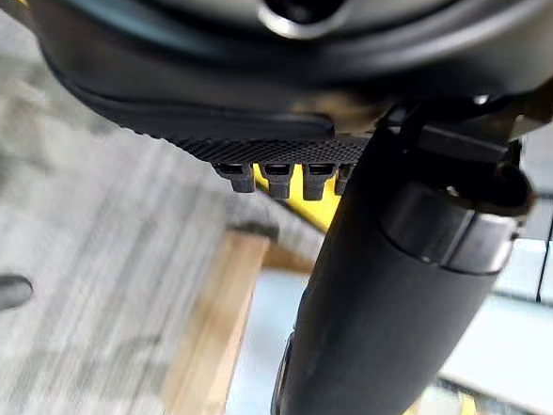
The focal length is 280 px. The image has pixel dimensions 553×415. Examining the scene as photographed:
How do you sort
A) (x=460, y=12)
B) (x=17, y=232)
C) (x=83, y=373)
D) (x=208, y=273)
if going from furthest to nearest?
1. (x=208, y=273)
2. (x=83, y=373)
3. (x=17, y=232)
4. (x=460, y=12)

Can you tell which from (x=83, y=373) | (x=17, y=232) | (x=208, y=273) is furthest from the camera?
(x=208, y=273)

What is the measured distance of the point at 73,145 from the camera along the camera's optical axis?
23.11 inches

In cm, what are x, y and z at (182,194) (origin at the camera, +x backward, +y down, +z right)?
(-73.2, -3.1, -23.0)

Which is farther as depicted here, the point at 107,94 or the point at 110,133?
the point at 110,133

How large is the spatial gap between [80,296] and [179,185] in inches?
12.25

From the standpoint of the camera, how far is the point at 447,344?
53 mm

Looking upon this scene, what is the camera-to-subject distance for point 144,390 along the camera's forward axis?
75.7cm

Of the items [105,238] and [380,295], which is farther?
[105,238]

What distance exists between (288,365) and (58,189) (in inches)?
25.95

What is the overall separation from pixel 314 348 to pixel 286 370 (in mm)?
17

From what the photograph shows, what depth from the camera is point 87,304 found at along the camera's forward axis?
63.9cm

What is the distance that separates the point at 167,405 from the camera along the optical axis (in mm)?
761

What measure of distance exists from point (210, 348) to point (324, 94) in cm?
79.9

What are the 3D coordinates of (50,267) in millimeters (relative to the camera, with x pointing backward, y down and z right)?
(-585, 118, -436)

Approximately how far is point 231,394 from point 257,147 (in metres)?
0.74

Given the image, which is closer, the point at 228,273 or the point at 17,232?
the point at 17,232

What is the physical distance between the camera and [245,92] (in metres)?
0.05

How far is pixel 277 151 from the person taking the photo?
9.3 cm

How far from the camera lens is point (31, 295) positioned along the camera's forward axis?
0.57 meters

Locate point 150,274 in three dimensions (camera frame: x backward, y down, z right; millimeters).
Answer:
(-713, 163, -302)

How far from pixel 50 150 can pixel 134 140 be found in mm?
144

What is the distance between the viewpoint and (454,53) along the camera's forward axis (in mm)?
43
